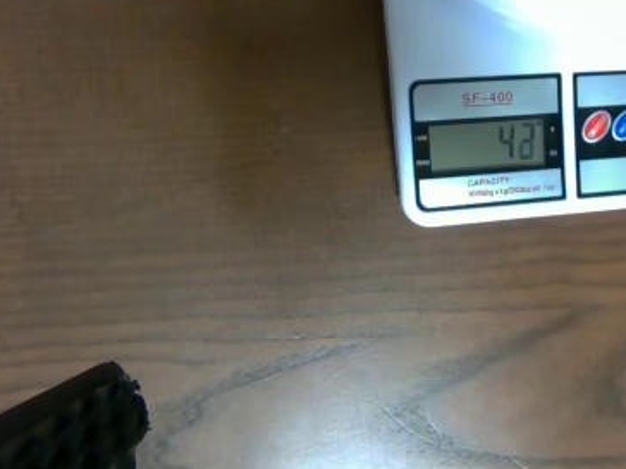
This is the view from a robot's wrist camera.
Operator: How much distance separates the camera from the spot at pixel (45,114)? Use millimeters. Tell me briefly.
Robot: The depth of the spot at pixel (45,114) is 251 mm.
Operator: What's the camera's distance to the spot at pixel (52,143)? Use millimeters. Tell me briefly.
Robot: The spot at pixel (52,143) is at a depth of 251 mm.
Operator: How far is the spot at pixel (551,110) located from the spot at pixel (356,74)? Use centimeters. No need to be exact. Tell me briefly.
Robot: Straight-line distance, the spot at pixel (551,110) to the spot at pixel (356,74): 9 cm.
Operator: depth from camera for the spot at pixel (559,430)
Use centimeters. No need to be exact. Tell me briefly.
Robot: The z-distance from the camera to the spot at pixel (559,430) is 25 cm.
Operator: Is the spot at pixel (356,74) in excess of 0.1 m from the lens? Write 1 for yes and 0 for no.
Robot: 1
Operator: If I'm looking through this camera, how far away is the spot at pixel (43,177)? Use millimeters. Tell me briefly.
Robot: Looking through the camera, the spot at pixel (43,177) is about 251 mm away.
